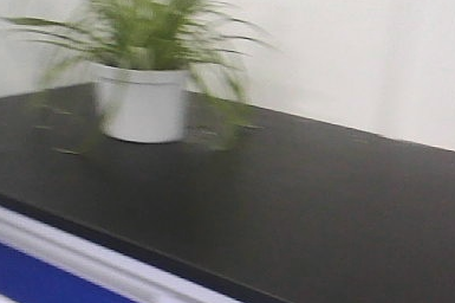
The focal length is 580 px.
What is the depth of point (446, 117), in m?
1.211
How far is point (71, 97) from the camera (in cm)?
126.4
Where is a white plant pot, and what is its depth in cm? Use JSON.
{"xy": [142, 104], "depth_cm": 101.9}
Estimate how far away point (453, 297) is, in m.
0.635
